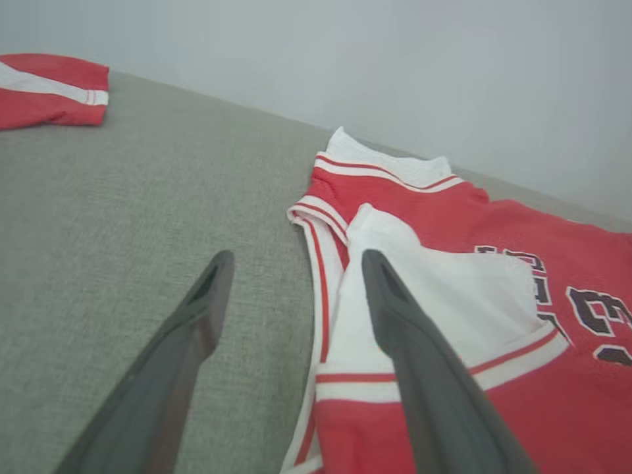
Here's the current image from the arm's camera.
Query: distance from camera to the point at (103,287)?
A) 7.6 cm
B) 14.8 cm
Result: B
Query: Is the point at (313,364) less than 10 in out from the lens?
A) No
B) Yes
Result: B
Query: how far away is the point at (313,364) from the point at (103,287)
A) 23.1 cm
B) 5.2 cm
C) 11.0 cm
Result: C
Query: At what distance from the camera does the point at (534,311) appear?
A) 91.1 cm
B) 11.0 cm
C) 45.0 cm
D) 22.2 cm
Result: D
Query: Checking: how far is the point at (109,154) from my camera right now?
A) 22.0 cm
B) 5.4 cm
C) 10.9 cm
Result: A
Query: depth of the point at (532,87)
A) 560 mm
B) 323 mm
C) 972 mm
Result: A
